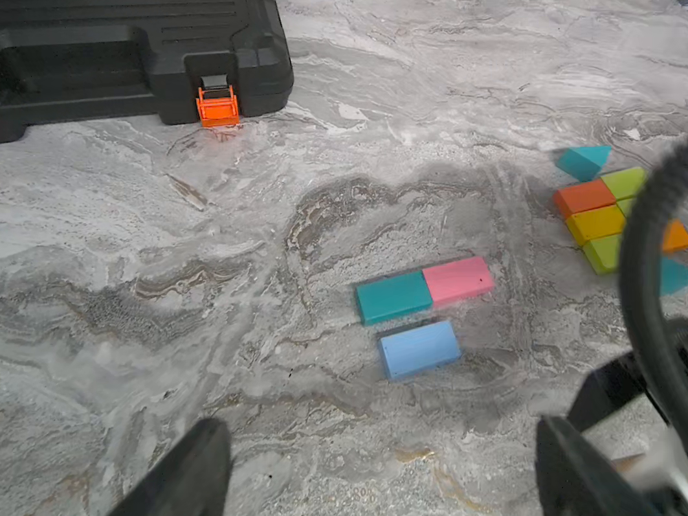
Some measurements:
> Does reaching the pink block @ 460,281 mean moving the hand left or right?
Right
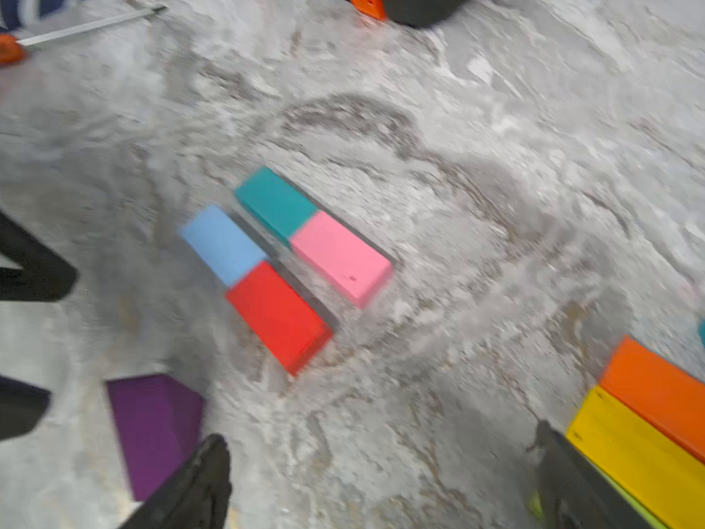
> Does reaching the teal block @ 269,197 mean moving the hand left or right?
Left
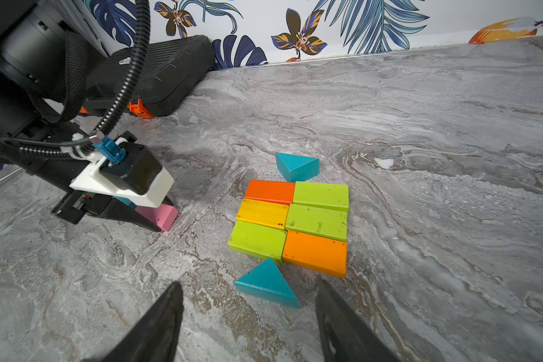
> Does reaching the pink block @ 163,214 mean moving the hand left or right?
Left
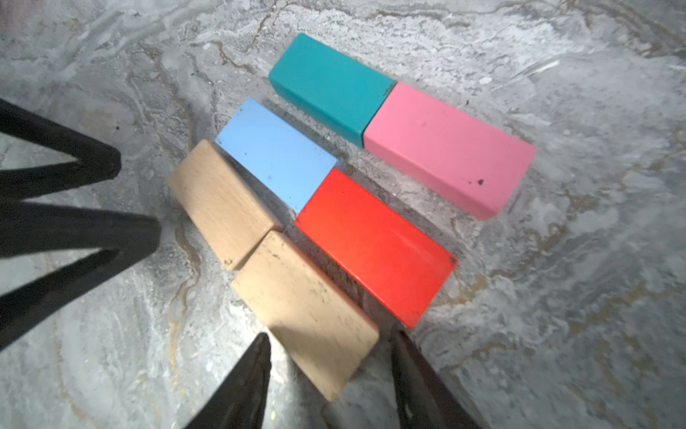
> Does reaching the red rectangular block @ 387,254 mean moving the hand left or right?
Right
